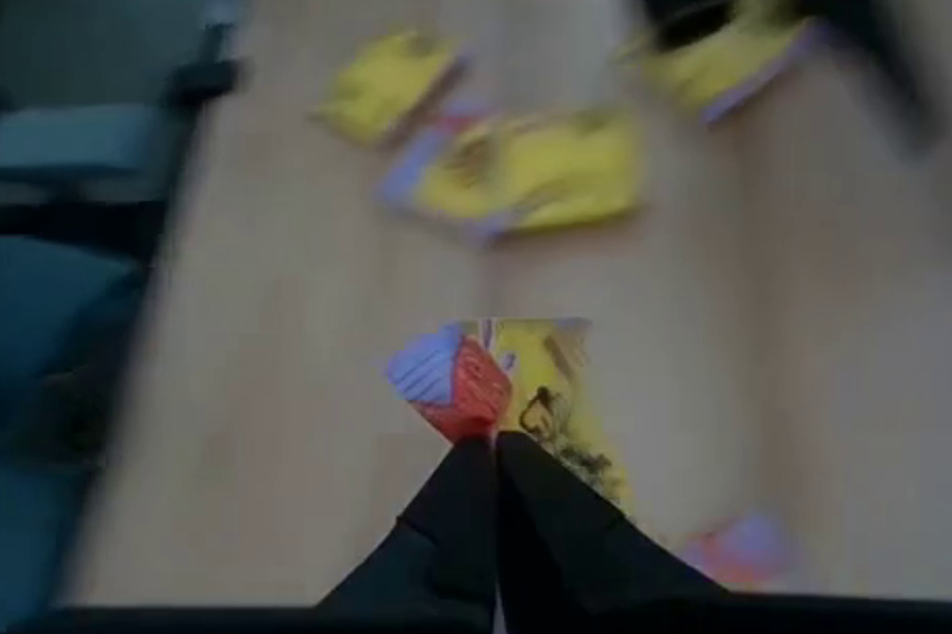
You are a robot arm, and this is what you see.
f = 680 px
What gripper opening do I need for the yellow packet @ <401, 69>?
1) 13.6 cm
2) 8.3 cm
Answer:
2) 8.3 cm
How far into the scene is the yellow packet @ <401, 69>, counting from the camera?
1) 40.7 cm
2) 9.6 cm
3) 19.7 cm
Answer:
1) 40.7 cm
